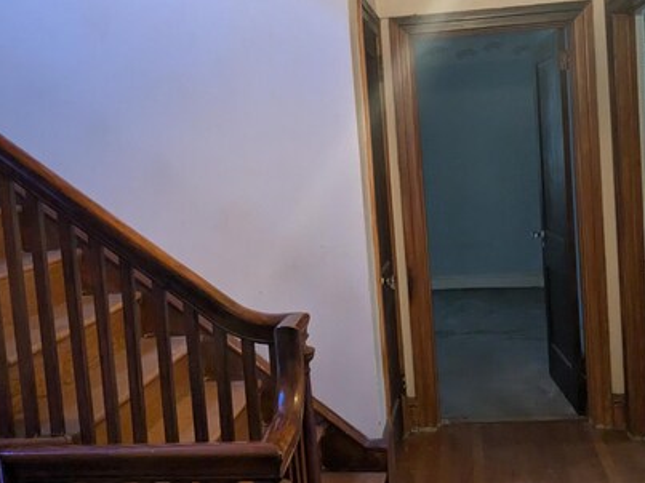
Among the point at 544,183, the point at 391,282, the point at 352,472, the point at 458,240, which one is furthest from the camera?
the point at 458,240

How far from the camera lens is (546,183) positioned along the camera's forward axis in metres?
4.25

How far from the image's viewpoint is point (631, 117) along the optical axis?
3323 mm

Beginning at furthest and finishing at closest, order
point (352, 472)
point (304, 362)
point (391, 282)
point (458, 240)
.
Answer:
point (458, 240), point (391, 282), point (352, 472), point (304, 362)

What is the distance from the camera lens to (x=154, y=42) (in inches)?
119

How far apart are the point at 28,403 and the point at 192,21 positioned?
63.6 inches

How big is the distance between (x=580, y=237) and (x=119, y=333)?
2218 mm

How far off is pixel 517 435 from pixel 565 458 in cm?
33

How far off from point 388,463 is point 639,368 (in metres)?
1.34

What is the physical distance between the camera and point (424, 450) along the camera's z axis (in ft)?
11.9

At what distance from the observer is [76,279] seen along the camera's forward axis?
200 cm

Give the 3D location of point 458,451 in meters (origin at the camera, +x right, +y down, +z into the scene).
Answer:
(0.65, 1.00, 3.57)

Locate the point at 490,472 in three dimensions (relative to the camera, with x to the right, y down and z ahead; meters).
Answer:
(0.75, 1.03, 3.33)

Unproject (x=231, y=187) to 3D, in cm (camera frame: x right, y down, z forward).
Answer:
(-37, -22, 306)

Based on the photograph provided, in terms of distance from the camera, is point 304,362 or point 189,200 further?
point 189,200

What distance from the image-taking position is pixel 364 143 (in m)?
3.01

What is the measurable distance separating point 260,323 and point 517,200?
18.0ft

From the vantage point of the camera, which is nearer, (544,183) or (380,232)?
(380,232)

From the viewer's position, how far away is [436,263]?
7.39 meters

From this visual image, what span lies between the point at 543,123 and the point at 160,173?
7.53 feet

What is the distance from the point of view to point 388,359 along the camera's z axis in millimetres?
3384

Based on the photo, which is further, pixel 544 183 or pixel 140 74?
pixel 544 183

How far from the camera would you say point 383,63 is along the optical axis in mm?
3660
